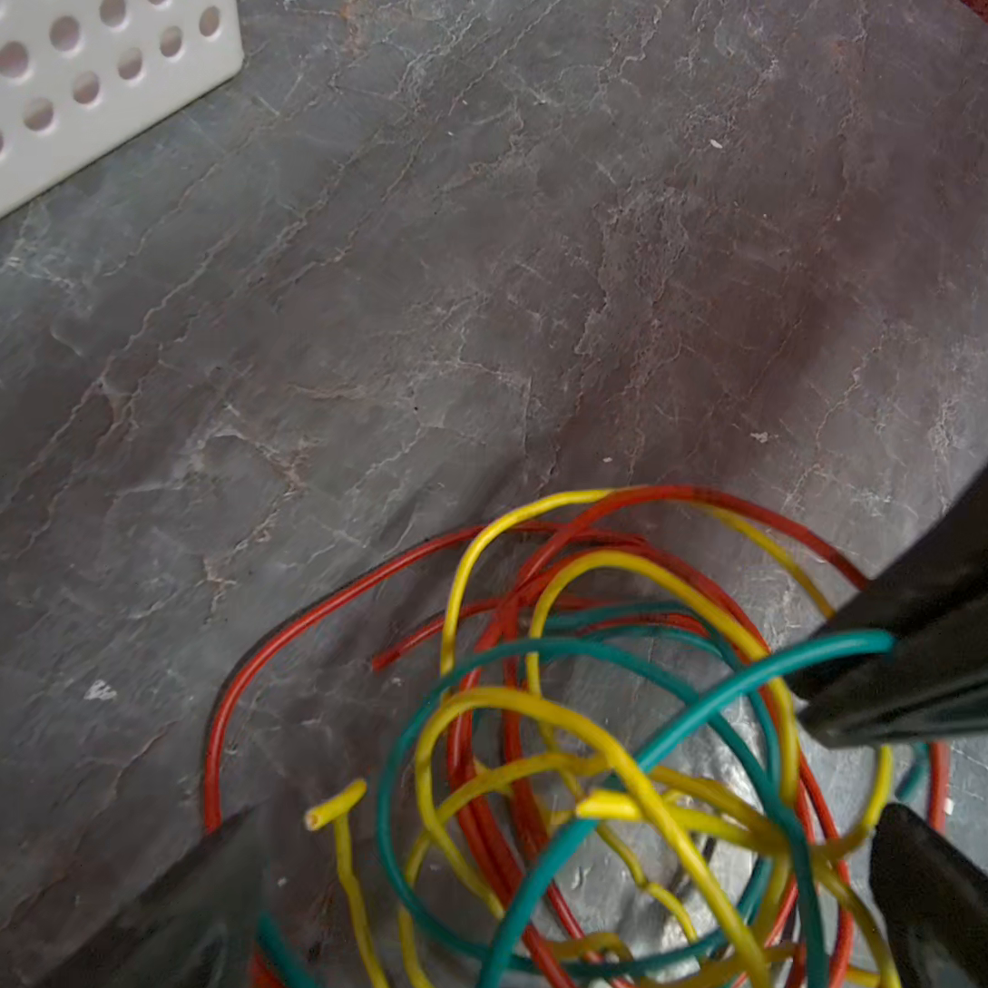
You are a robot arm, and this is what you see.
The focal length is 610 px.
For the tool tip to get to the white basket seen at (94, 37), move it 13 cm left, 12 cm up and 14 cm forward.
